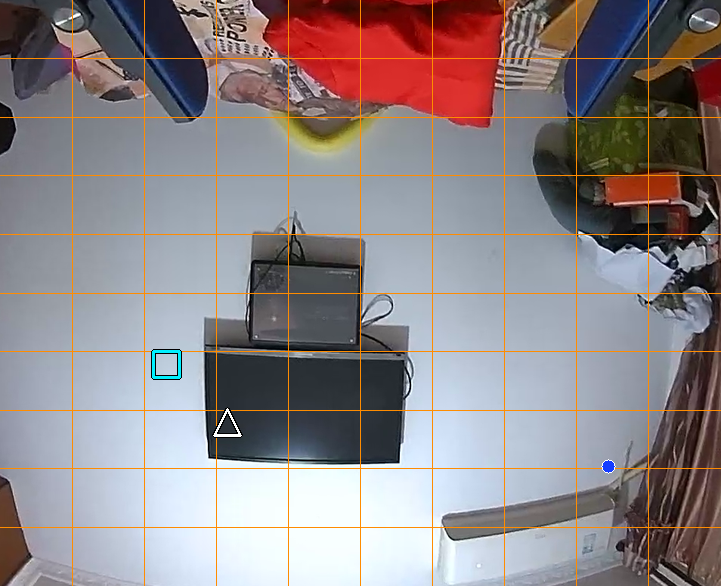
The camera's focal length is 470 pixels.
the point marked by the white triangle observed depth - 1.6 m
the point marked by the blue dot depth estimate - 1.9 m
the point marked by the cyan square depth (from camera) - 1.6 m
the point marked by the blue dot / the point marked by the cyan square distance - 2.0 m
